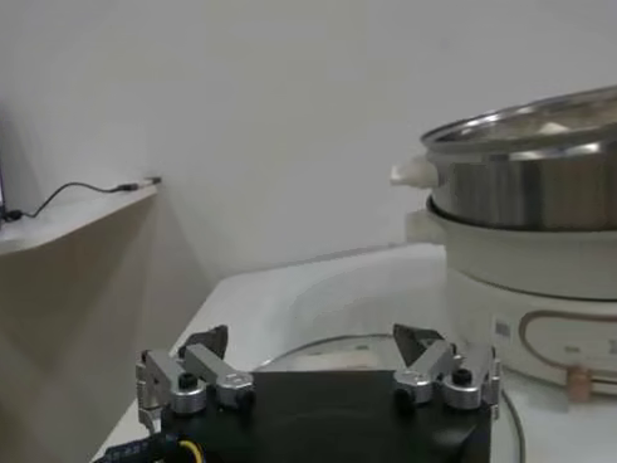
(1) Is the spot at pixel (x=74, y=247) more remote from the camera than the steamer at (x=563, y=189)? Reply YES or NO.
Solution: YES
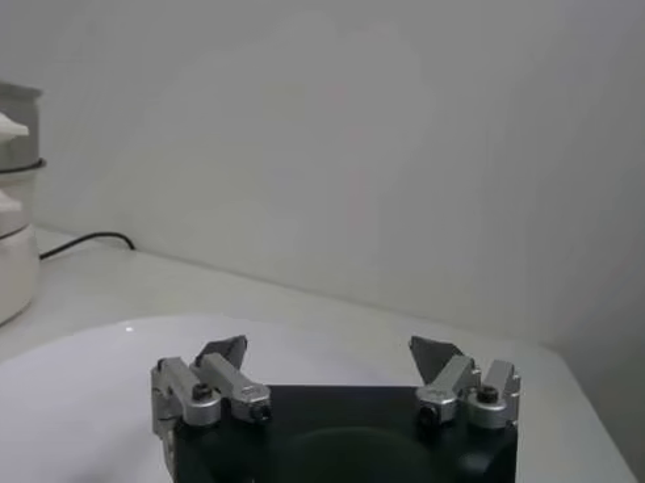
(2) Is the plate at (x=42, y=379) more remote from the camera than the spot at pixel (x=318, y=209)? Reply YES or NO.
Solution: NO
